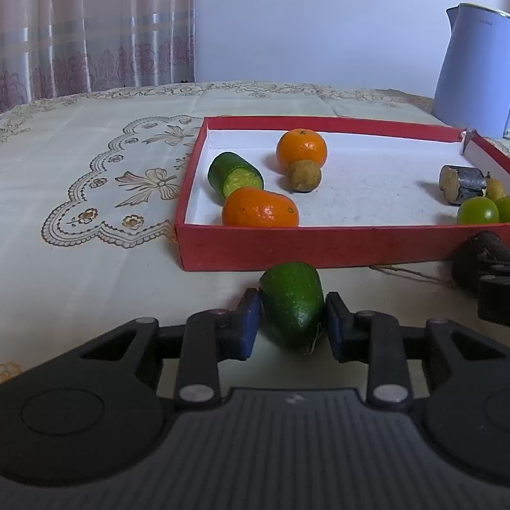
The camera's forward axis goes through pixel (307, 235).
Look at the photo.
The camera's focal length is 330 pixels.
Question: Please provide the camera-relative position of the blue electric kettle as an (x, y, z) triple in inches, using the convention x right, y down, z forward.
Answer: (12.2, -9.3, 17.9)

